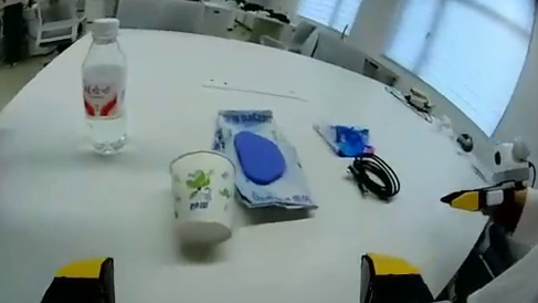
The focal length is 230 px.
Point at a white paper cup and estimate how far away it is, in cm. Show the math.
Location: (202, 175)
Opposite edges: (202, 150), (202, 243)
Apparent span = 243 − 150 = 93 px
Physical span ≈ 9.3 cm
Distance = focal length × physical span ÷ apparent span = 230 × 9.3 ÷ 93 = 23.0 cm
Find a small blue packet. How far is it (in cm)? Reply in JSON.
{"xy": [278, 184], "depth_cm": 32.4}
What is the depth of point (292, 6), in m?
3.952
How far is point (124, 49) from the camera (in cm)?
63.0
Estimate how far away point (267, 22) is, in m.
3.222
